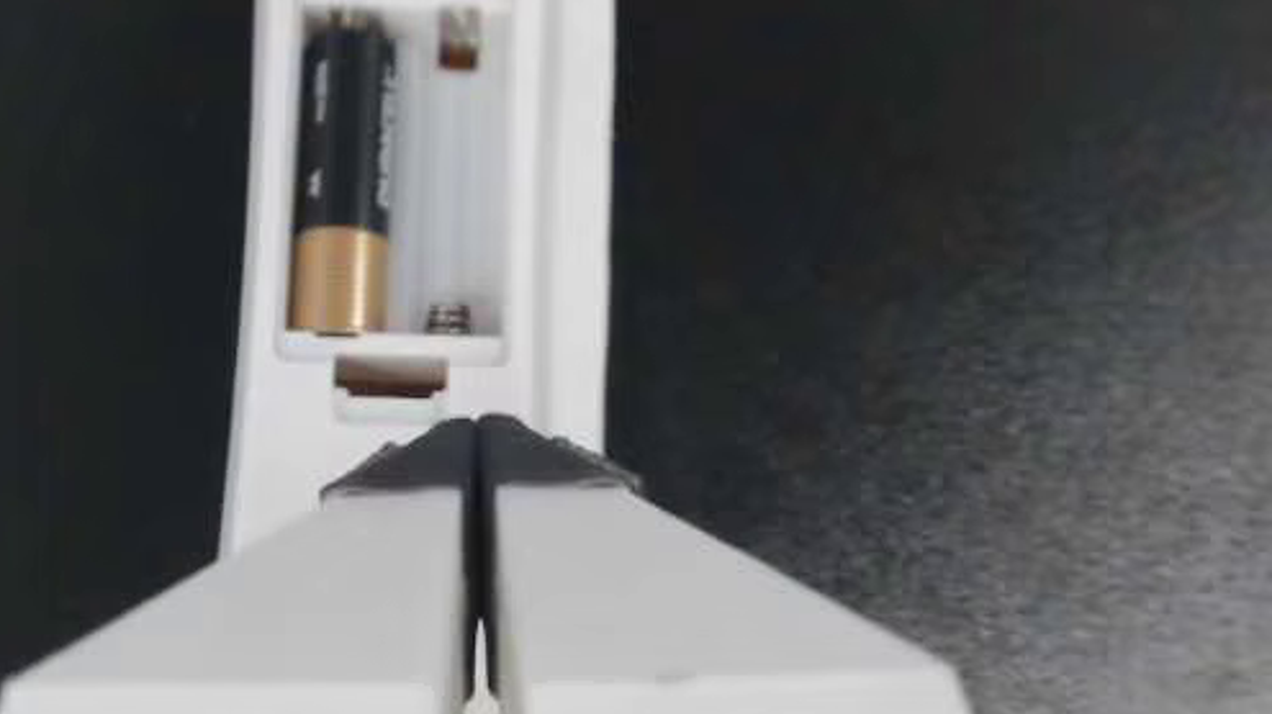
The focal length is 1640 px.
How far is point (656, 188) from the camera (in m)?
0.264
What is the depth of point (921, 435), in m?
0.253
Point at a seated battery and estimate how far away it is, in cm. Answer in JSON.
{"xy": [345, 173], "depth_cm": 23.2}
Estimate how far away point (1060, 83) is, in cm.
26.8
